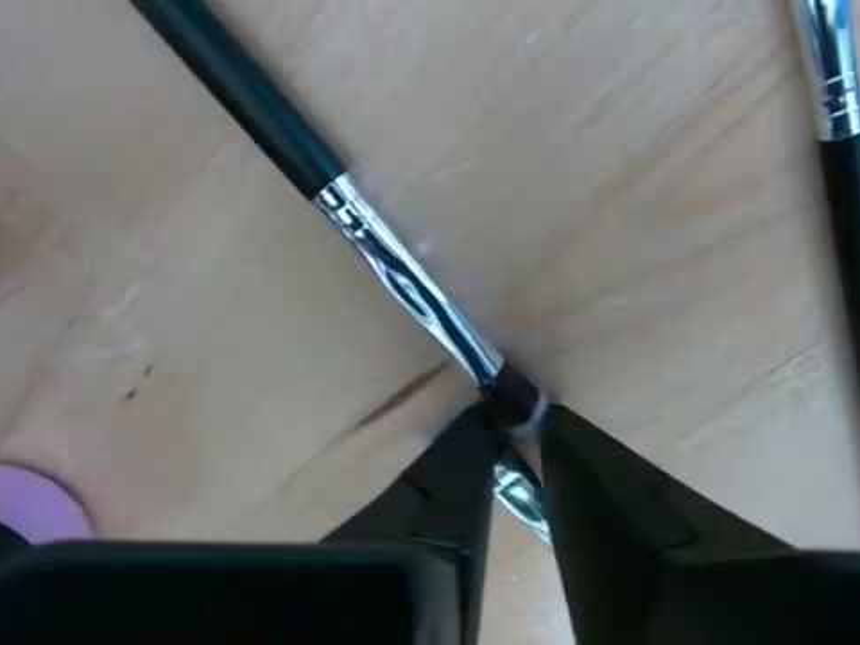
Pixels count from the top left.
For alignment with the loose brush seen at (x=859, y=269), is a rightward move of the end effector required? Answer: yes
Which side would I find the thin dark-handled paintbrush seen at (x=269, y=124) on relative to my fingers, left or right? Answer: left
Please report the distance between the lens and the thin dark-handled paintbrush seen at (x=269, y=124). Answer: 8.3 centimeters
